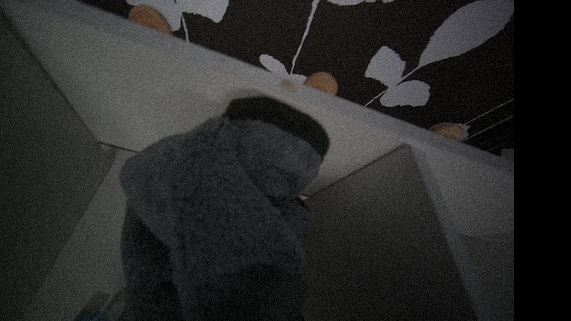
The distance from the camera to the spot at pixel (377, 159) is 10.6cm.
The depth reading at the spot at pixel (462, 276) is 6.5cm.
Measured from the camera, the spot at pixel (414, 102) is 35.8cm away.
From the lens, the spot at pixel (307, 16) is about 25.7cm away.
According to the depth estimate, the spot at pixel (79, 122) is 11.3cm from the camera.
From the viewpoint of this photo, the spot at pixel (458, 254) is 6.9cm away.
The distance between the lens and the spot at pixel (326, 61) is 30.5cm.
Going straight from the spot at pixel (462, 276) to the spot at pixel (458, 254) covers 0.7cm.
